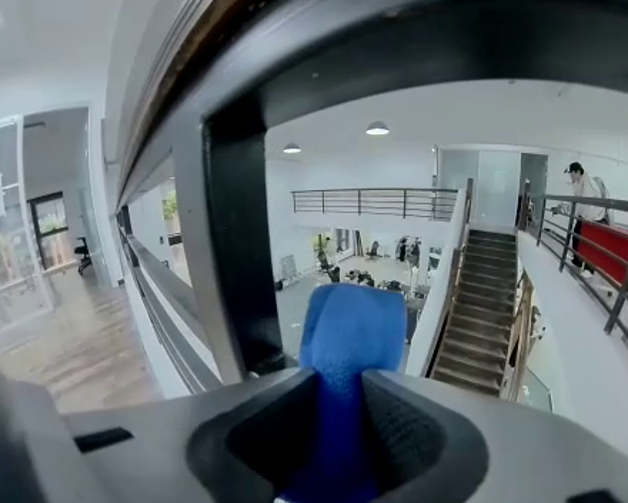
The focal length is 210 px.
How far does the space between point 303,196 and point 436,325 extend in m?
6.73

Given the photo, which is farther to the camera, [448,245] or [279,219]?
[279,219]

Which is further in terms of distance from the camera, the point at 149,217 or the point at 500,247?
the point at 149,217

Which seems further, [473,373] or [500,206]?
[500,206]

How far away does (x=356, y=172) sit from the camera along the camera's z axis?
683.6cm

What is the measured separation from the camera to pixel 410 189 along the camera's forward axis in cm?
548.5

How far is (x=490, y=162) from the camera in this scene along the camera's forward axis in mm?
5186

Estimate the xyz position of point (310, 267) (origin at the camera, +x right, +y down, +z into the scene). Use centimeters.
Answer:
(-17.1, 75.4, 994.6)

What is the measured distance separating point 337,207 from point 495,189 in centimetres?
526.9

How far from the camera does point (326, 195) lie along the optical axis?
7647 mm

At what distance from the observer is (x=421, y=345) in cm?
231.6

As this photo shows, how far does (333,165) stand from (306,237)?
11.475 feet

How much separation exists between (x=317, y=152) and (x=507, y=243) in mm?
6579

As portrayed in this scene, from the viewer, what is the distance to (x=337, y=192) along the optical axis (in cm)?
732.4

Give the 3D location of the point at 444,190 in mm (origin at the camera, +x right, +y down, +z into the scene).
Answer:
(3353, -1623, 4918)

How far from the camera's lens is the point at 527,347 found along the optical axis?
2041 mm

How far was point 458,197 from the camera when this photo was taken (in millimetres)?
3756
